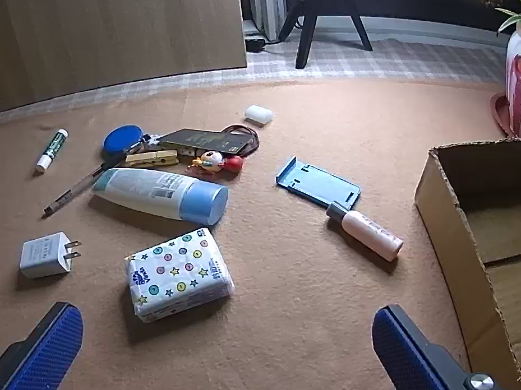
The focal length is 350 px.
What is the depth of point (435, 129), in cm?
35.6
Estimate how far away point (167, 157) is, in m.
0.366
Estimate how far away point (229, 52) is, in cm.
48.3
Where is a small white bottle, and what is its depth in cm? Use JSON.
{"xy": [365, 231], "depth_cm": 26.6}
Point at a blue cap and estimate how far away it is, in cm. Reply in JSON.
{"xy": [203, 203], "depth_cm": 29.5}
